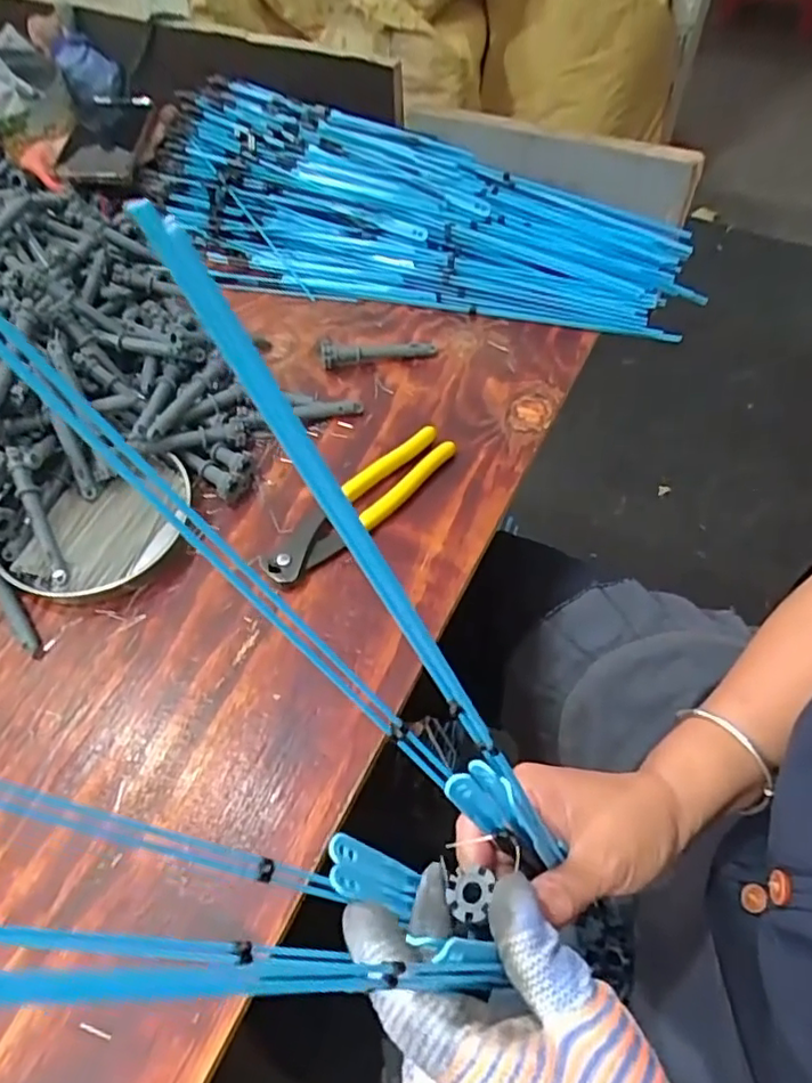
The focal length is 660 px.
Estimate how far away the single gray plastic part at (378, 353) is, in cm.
55.5
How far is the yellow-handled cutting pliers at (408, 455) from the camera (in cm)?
46.9
